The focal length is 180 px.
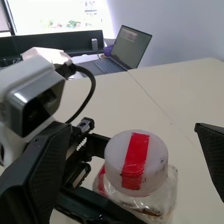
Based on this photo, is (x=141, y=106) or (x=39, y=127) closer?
(x=39, y=127)

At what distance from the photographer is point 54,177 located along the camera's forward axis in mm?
77

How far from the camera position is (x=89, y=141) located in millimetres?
177

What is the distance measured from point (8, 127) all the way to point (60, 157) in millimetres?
65

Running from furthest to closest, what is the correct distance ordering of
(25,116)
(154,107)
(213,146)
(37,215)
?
(154,107), (25,116), (213,146), (37,215)

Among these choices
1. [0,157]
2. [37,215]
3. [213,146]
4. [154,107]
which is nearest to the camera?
[37,215]

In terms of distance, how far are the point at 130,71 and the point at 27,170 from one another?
66.4 cm

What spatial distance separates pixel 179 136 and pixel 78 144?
28.0 cm

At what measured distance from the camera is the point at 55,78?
12.8 cm

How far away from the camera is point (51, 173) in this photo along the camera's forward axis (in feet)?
0.244

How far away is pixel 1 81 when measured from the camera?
4.30 inches

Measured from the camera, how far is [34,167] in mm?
63

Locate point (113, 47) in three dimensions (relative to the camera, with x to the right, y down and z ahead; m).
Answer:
(0.008, -0.382, 1.095)

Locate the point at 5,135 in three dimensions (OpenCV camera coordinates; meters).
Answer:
(-0.079, 0.018, 0.137)

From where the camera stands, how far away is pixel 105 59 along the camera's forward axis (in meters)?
1.081

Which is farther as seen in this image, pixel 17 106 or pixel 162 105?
pixel 162 105

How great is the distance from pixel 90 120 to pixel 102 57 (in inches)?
39.55

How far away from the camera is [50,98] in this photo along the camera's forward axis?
0.424 feet

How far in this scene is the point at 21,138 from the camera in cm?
14.8

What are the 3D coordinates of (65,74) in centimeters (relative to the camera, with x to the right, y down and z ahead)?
(-3.9, -3.1, 15.6)

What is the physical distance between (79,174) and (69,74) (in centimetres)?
9.0

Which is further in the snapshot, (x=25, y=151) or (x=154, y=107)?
(x=154, y=107)

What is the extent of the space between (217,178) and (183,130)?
338 millimetres
